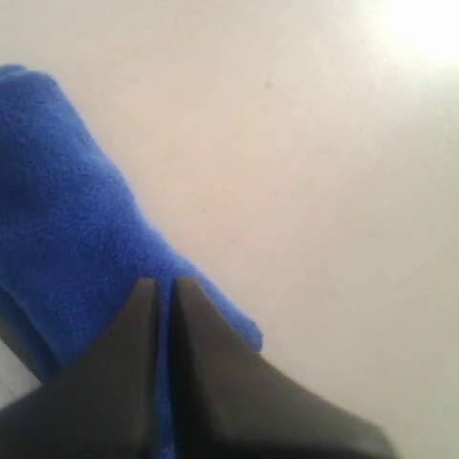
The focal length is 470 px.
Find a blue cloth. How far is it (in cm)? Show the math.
Position in the image: (3, 185)
Edge pixels: (2, 313), (132, 193)
Apparent size = √((132 − 2)² + (313 − 193)²) = 177 px
Real size ≈ 6.8 cm
Distance = focal length × real size / apparent size = 470 × 6.8 / 177 = 18.1 cm
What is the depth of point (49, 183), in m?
0.174
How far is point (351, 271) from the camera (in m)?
0.237
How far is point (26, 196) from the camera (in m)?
0.172
